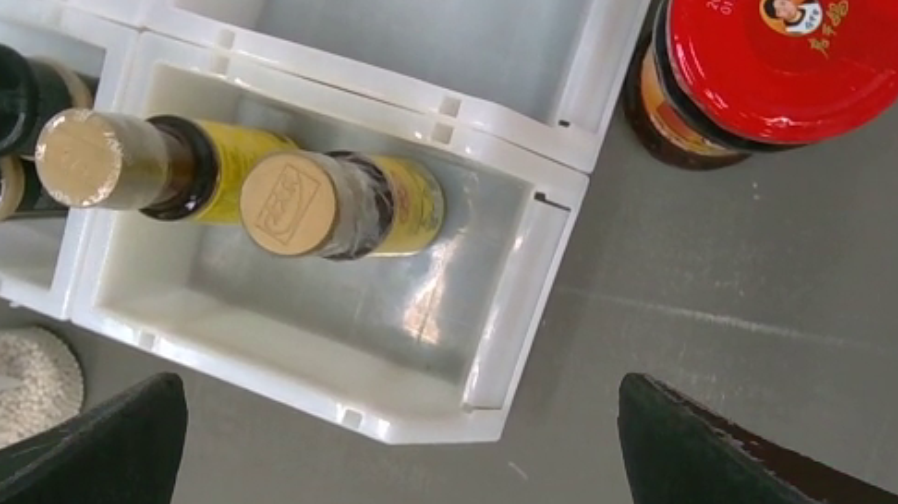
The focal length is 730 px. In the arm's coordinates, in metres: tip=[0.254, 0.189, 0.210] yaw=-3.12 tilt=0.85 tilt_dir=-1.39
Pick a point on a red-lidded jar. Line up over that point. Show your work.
Red-lidded jar: pixel (795, 26)
Where the gripper would land: (475, 323)
Gap right in the picture ≈ 0.093 m
Gap up in the picture ≈ 0.087 m
Picture right, in the arm's axes = (cos(yaw), sin(yaw)) = (cos(-3.12), sin(-3.12)) = (-1.000, -0.022)
Picture up, in the arm's axes = (-sin(yaw), cos(yaw)) = (0.022, -1.000)
Move = gap right × picture right + gap up × picture up = 0.093 × (-1.000, -0.022) + 0.087 × (0.022, -1.000) = (-0.091, -0.089) m
New position = tip + move = (0.254, 0.189) + (-0.091, -0.089) = (0.163, 0.100) m
Distance to move = √((-0.091)² + (-0.089)²) = 0.127 m
Lined up before the move (within 0.02 m)? 0.127 ≥ 0.02, so no
